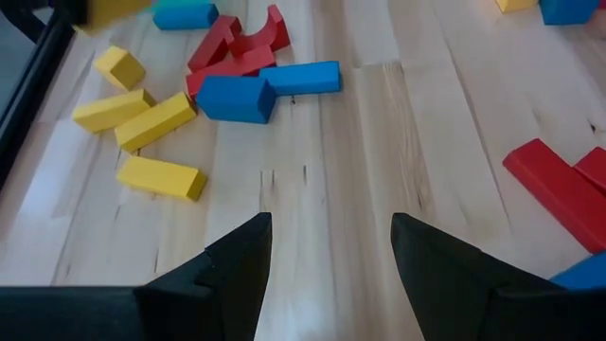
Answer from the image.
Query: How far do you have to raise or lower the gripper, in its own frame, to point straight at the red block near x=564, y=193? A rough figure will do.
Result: You'd move 2 centimetres down.
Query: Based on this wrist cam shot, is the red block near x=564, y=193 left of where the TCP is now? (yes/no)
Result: No.
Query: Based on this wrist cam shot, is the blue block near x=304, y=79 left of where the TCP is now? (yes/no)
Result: Yes.
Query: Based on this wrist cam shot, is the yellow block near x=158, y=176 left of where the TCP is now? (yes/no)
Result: Yes.
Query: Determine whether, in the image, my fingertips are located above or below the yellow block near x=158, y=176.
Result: The fingertips appear below the yellow block near x=158, y=176 in the image.
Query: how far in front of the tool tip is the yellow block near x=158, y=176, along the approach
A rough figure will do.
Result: Roughly 14 centimetres ahead of the tips.
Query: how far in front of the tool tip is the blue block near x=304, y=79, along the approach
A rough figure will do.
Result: Still 19 centimetres.
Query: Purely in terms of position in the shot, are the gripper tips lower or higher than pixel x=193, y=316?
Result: In the shot, the gripper tips appear higher than pixel x=193, y=316.
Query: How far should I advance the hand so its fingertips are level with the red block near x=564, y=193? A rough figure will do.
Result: Approximately 8 centimetres.
